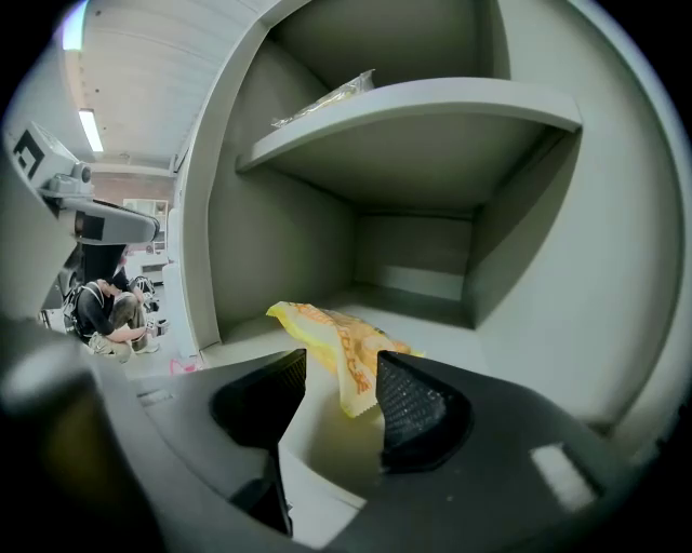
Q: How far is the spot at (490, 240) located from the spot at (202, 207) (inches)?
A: 14.1 inches
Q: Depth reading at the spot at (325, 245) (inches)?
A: 13.2 inches
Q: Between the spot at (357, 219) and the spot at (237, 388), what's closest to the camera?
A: The spot at (237, 388)
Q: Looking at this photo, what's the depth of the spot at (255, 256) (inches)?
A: 7.8 inches
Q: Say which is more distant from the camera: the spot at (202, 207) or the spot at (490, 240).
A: The spot at (490, 240)
